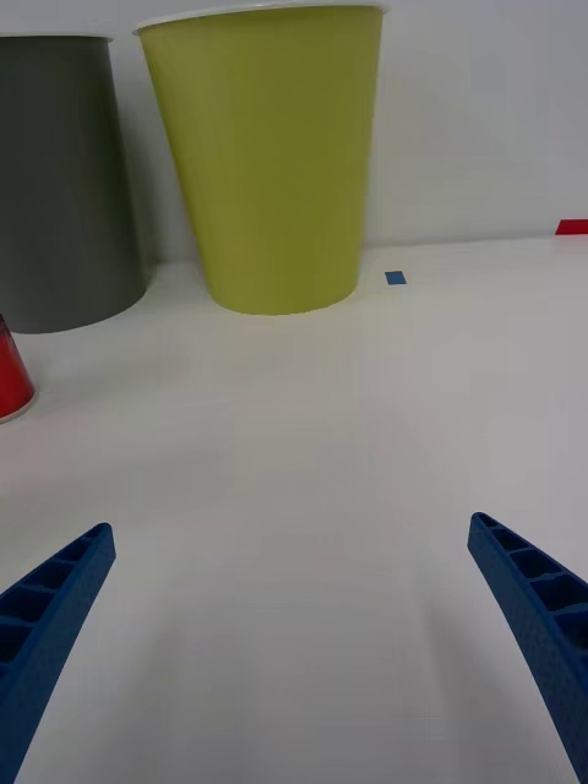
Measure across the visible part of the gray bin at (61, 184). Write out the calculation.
Physical size ≈ 23.8 cm
Opposite edges: (75, 34), (75, 327)
Size in the image = 327 − 34 = 293 px
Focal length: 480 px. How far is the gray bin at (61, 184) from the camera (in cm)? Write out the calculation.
Depth = focal length × physical size ÷ size in the image = 480 × 23.8 ÷ 293 = 39.0 cm
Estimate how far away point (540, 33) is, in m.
0.485
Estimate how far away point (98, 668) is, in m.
0.193
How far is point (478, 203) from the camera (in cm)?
58.1
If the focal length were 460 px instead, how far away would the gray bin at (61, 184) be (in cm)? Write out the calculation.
Depth = focal length × physical size ÷ size in the image = 460 × 23.8 ÷ 293 = 37.4 cm
